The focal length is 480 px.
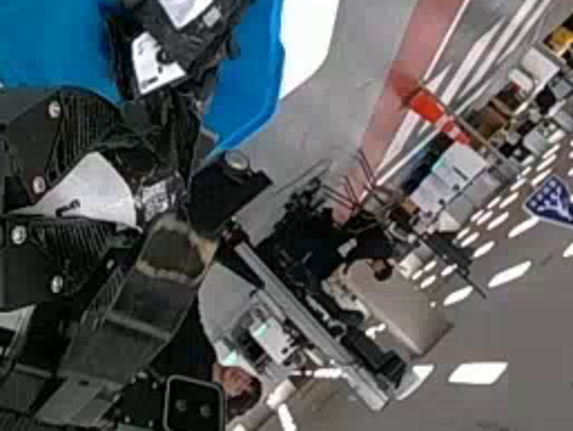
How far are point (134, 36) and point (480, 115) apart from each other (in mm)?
9169

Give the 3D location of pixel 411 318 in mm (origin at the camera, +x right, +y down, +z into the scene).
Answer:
(1710, 1418, 6704)

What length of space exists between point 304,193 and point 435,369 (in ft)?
9.243

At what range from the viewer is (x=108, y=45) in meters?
0.403

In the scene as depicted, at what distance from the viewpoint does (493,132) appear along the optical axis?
334.80 inches

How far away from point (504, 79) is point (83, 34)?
9.490 meters

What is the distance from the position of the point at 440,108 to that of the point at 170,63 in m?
4.700

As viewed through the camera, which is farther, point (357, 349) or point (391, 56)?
point (391, 56)

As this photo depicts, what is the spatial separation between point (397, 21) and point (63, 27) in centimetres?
315.0

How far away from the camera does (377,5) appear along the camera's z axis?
2739 mm

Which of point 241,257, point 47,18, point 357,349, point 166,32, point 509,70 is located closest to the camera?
point 47,18

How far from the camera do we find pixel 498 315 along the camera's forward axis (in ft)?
18.593

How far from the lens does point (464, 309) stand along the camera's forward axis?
667.5 centimetres

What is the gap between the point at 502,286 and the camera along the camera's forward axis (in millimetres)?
6287

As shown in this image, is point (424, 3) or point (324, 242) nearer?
point (424, 3)

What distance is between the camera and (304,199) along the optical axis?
4780 millimetres

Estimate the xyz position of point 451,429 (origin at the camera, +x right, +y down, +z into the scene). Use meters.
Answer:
(1.500, 1.959, 4.426)

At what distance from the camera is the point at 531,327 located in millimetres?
4836

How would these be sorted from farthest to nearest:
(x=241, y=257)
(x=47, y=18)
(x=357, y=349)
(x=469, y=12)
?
(x=469, y=12)
(x=241, y=257)
(x=357, y=349)
(x=47, y=18)

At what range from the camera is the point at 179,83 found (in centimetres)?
43.3

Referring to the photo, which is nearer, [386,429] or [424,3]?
[424,3]

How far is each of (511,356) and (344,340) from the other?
2.873 metres

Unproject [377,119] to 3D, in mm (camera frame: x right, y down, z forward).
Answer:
(885, -937, 4758)
